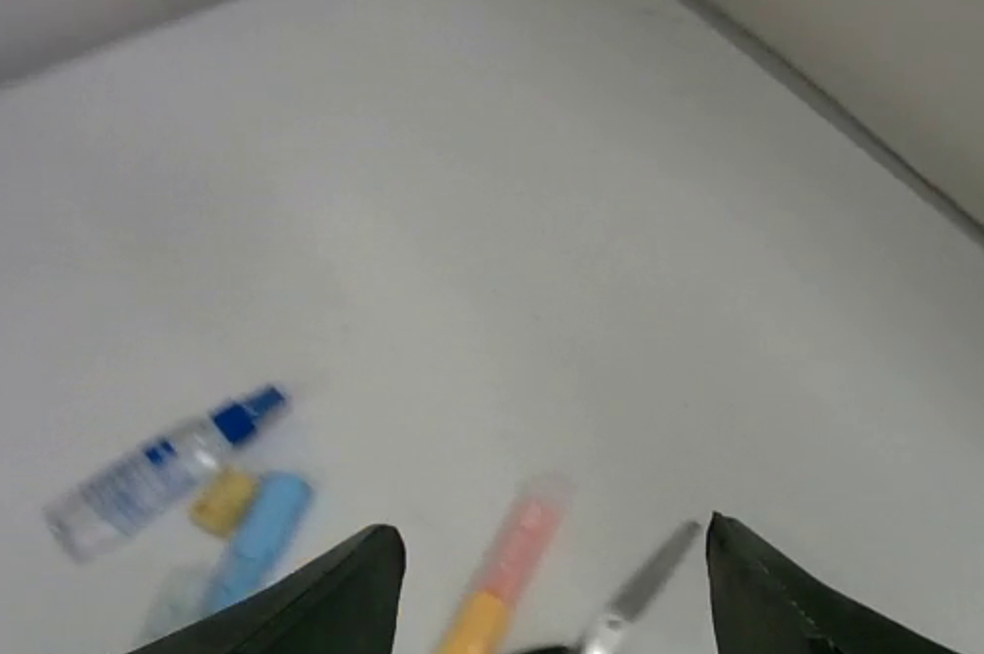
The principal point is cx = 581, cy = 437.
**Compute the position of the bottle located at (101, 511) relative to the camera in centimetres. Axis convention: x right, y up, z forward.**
(-24.0, -3.7, 38.7)

